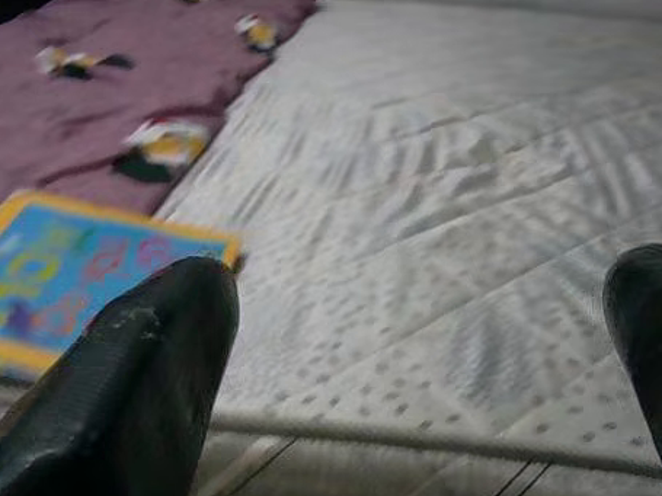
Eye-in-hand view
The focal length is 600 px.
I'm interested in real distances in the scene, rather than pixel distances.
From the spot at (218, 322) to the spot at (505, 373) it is 12.4 inches.
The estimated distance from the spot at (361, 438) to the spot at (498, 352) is 4.5 inches.
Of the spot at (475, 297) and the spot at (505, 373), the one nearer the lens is the spot at (505, 373).
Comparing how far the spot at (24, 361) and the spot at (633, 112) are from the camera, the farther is the spot at (633, 112).
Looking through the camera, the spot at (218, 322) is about 3.8 inches away.
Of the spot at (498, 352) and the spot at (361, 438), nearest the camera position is the spot at (361, 438).
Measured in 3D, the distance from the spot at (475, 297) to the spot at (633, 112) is 20.7 inches.
